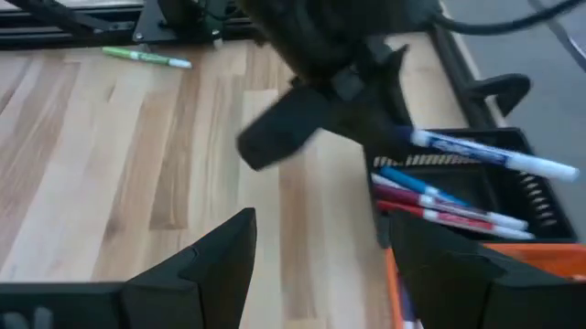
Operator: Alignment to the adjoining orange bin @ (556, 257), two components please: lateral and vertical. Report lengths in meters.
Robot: I'd say 0.194 m to the right and 0.091 m down.
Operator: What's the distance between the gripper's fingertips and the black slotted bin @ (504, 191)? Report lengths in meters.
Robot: The black slotted bin @ (504, 191) is 0.271 m away.
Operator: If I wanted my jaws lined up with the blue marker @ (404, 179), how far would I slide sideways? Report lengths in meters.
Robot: Estimate: 0.101 m to the right.
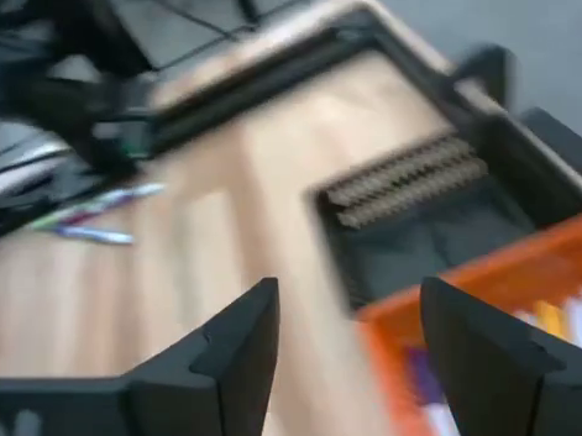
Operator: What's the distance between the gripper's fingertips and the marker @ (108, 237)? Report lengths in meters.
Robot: The marker @ (108, 237) is 0.394 m away.
